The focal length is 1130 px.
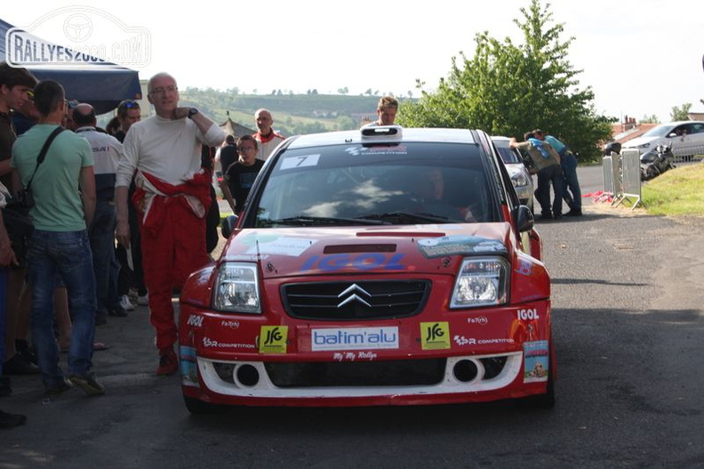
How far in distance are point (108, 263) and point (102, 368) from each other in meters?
1.92

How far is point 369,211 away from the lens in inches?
268

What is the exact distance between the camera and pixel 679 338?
837 cm

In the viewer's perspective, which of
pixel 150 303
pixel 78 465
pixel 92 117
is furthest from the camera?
pixel 92 117

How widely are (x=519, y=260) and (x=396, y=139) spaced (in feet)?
5.54

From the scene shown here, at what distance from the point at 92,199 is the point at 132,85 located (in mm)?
5792

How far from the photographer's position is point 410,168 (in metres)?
7.10

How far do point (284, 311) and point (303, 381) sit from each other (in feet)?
1.22

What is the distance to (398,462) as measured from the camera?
518 centimetres

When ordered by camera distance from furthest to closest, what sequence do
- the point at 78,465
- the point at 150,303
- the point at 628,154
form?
the point at 628,154
the point at 150,303
the point at 78,465

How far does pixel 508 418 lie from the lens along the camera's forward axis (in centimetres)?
599

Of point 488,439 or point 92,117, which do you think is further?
point 92,117

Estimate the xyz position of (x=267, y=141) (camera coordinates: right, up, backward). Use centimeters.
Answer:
(-89, 98, -1180)

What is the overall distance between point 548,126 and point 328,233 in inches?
2202

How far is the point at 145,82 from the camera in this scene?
1562 centimetres

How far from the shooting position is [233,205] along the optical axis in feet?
36.1

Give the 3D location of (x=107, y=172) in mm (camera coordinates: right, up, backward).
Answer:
(-2167, 551, -9969)

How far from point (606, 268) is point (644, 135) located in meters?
30.6

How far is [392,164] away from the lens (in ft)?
23.5

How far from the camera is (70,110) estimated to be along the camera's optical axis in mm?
10367

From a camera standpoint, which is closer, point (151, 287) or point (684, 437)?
point (684, 437)

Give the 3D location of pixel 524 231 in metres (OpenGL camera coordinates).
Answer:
(1.10, 0.02, -7.16)

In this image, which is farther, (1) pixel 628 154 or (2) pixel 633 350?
(1) pixel 628 154
